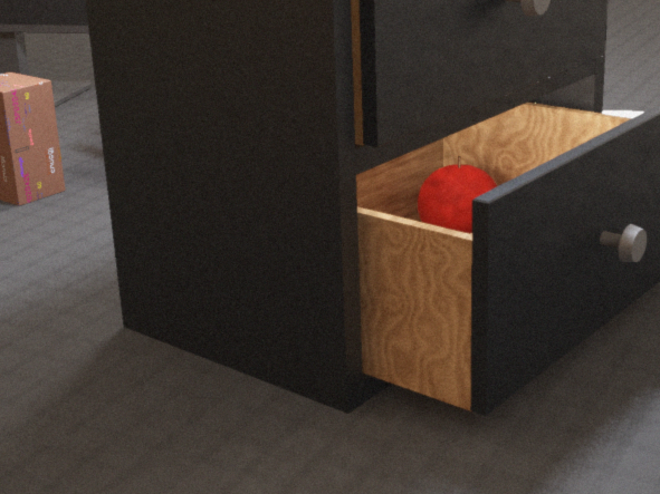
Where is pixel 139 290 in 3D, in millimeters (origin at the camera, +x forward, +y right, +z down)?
(891, -151, 34)

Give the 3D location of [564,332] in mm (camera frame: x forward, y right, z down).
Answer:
(796, 166, 61)

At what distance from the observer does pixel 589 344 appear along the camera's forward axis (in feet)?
2.823

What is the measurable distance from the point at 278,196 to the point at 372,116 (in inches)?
3.50

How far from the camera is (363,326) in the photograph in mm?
781

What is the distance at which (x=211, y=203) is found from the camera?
0.801m

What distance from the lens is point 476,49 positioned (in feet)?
2.572

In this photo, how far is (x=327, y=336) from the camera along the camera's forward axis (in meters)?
0.766

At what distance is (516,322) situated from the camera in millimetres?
737

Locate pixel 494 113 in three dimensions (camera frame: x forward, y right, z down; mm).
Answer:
(844, 123, -101)

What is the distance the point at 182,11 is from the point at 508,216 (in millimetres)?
260

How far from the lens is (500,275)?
70.7 cm

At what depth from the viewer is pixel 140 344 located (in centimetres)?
89.0

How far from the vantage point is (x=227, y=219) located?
796 mm

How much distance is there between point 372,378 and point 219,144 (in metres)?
0.196
